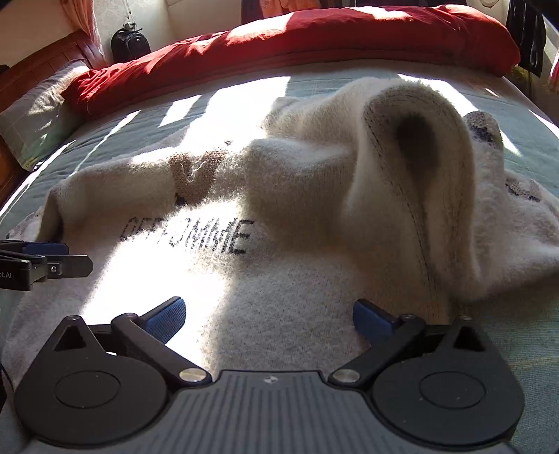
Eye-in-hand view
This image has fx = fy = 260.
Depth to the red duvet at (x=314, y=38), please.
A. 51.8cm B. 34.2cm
A
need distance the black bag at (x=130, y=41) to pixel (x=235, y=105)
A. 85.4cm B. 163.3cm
B
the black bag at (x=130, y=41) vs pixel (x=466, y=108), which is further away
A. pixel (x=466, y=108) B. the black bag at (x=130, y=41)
B
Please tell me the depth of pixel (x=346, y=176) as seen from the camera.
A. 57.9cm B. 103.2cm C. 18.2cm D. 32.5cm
C
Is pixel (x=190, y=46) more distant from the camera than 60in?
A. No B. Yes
A
